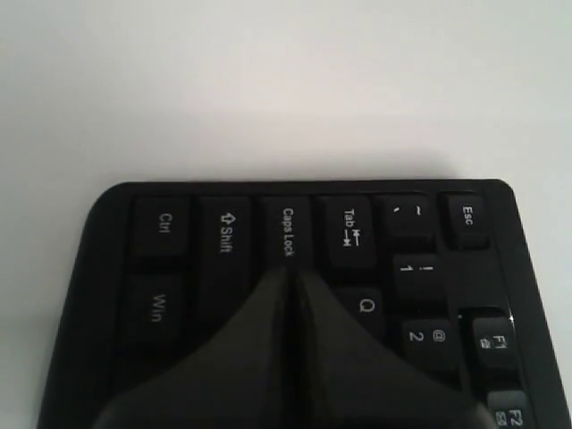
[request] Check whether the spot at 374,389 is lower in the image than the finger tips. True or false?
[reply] true
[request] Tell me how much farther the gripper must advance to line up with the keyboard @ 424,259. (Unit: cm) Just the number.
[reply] 1.6
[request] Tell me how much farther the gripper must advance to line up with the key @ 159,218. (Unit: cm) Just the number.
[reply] 2.2
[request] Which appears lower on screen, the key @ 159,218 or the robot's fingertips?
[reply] the robot's fingertips
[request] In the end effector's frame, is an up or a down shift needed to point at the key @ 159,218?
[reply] up
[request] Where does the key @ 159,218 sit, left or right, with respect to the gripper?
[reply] left
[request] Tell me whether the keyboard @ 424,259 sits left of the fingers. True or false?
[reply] false
